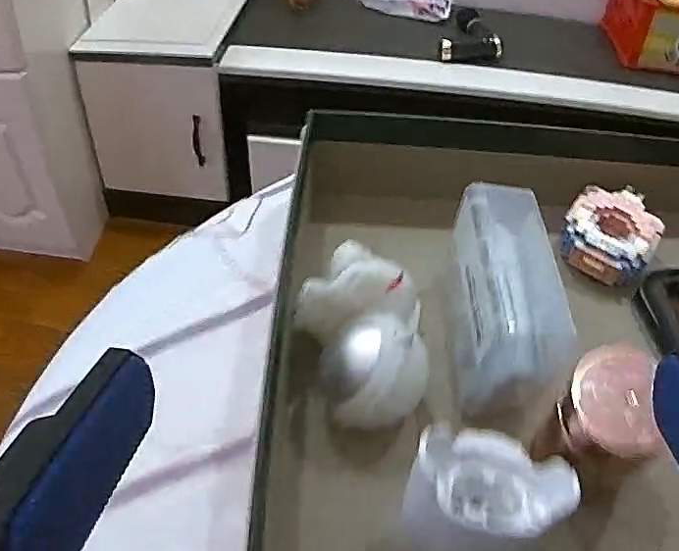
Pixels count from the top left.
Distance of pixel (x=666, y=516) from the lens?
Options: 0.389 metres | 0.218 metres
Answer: 0.218 metres
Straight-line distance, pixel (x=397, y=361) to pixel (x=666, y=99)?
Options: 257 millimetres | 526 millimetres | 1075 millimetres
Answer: 1075 millimetres
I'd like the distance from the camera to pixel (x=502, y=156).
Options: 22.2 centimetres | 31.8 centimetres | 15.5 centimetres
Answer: 31.8 centimetres
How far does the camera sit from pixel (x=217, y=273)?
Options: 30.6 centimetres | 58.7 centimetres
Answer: 30.6 centimetres
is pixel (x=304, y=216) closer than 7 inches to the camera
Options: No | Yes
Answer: No
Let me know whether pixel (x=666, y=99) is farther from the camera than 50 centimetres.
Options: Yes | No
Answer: Yes
